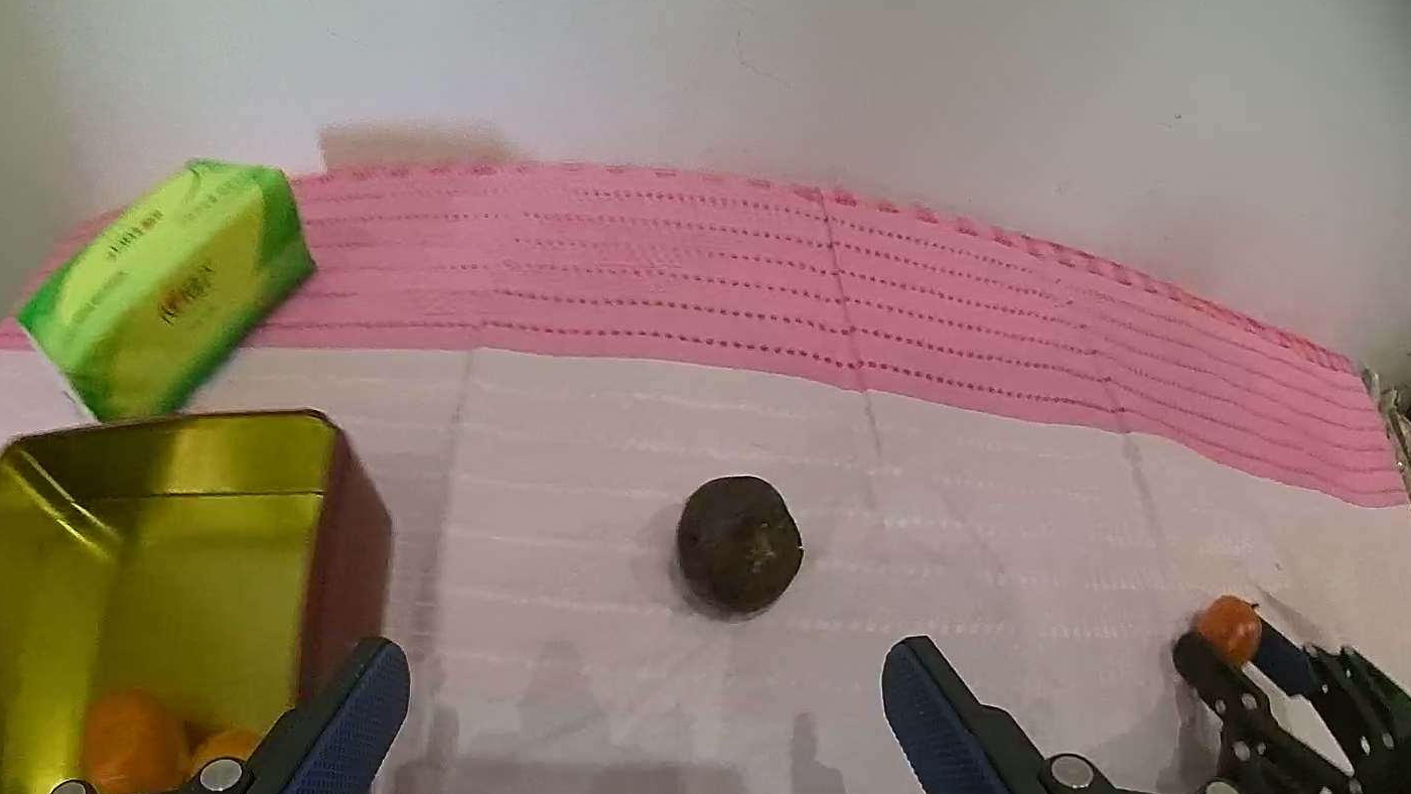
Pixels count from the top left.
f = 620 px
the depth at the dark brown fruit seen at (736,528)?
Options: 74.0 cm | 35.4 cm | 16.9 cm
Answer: 16.9 cm
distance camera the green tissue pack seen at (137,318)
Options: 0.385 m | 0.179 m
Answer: 0.179 m
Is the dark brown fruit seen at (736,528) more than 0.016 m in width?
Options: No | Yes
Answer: Yes
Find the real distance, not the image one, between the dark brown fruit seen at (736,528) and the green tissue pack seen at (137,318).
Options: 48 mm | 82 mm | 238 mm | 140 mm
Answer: 238 mm
